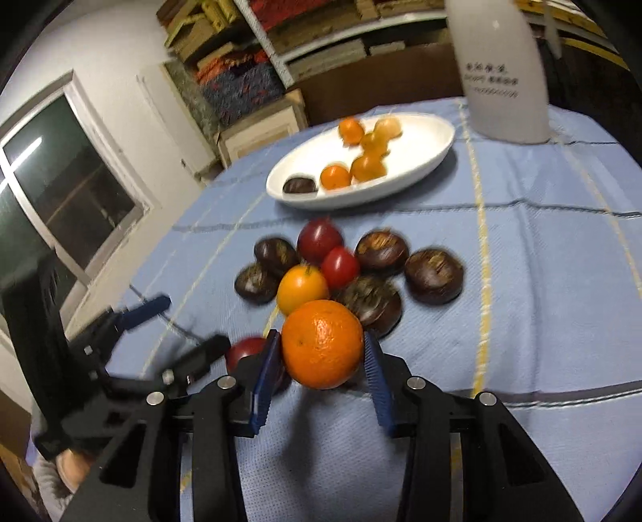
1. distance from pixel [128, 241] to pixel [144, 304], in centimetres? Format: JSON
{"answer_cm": 122.9}
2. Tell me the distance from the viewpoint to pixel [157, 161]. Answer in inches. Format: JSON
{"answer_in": 41.8}
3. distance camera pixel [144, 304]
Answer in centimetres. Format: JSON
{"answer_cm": 18.2}
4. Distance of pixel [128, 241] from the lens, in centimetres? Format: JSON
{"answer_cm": 101.7}
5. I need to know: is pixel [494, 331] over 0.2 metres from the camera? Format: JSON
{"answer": false}
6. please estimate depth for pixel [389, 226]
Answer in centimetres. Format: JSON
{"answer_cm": 21.4}
